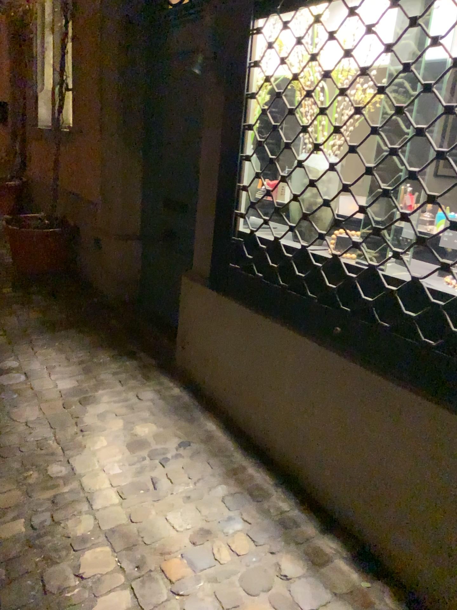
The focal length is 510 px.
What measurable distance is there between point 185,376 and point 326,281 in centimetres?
112

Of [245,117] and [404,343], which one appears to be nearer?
[404,343]

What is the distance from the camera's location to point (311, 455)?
1.94m

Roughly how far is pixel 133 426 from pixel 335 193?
1.31 meters

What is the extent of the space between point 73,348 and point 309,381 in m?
1.51

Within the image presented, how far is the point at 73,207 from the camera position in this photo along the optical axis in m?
3.99

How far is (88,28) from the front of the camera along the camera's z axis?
12.0 feet

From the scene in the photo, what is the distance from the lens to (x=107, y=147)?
139 inches

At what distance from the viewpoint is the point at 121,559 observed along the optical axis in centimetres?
158

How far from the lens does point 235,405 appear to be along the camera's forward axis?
2352mm

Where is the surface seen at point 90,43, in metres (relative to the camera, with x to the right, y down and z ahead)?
(-0.99, -1.84, 3.64)

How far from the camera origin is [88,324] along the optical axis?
125 inches

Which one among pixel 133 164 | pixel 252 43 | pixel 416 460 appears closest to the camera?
pixel 416 460

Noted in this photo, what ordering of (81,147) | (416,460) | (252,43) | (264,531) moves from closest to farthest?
(416,460)
(264,531)
(252,43)
(81,147)

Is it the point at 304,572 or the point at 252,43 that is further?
the point at 252,43

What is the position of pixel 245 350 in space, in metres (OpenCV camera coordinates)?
(0.08, 0.23, 2.27)

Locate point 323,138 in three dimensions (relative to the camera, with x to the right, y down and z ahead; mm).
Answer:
(343, -571, 1803)

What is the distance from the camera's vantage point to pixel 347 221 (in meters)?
1.75

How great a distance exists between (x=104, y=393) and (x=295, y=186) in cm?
134

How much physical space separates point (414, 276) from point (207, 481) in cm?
109

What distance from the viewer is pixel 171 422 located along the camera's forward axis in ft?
7.55

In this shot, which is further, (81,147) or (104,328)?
(81,147)

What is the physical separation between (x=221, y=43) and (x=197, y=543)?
1960 mm
